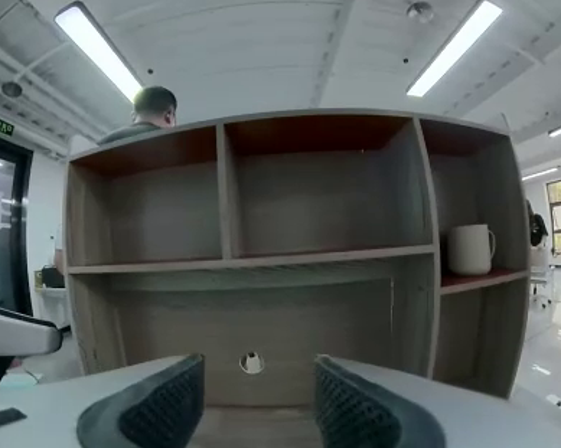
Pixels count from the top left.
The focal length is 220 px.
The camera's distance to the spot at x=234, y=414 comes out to 35.3 cm.
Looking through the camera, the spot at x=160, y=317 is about 40.0 cm away.
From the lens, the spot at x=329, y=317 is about 41.1 cm away.
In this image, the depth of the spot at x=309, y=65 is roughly 205.1 cm.
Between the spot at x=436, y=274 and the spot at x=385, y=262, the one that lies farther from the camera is the spot at x=385, y=262.
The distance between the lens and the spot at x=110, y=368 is 32.3 cm.
